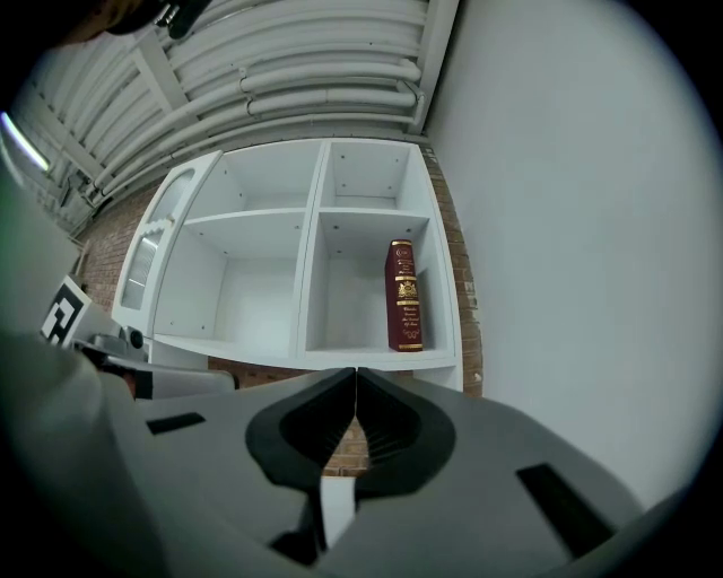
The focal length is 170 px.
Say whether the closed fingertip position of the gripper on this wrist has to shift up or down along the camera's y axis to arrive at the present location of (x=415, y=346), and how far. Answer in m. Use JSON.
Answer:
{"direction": "down", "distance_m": 0.052}

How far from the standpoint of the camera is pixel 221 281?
1.735 feet

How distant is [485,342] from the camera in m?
0.568

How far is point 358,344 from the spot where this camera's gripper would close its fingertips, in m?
0.412

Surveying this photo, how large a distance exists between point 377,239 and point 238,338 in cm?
54.6

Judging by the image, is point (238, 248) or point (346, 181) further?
point (346, 181)

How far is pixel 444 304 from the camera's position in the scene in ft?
1.028

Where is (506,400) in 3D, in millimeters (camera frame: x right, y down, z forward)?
(489, 385, 412)

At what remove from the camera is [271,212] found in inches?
13.76

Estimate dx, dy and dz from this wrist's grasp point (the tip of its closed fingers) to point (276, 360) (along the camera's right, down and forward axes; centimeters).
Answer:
(-14.1, 7.4, 15.5)

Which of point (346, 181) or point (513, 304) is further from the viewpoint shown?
point (346, 181)

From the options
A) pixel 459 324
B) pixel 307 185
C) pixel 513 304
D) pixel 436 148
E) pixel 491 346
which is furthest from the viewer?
pixel 436 148

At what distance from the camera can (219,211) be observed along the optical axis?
0.483 m

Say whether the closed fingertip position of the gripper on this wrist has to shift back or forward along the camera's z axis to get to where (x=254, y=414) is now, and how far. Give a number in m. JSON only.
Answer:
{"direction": "back", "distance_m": 0.061}

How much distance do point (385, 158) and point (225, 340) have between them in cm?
82.8

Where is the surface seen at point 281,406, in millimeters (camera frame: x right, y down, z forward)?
(-31, 46, 53)

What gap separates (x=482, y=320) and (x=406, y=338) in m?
0.508

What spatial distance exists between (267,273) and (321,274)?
268 mm

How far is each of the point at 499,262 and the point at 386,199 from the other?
50.7cm

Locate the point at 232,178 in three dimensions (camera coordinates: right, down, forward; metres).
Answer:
(-0.514, -0.427, 0.509)

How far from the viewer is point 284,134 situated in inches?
36.64

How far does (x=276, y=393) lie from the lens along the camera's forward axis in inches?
2.54

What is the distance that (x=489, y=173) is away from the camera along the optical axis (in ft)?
1.652

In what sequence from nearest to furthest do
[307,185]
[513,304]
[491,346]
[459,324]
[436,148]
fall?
[459,324], [513,304], [491,346], [307,185], [436,148]

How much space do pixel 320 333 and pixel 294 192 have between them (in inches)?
23.27

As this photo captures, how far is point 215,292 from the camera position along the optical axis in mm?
495
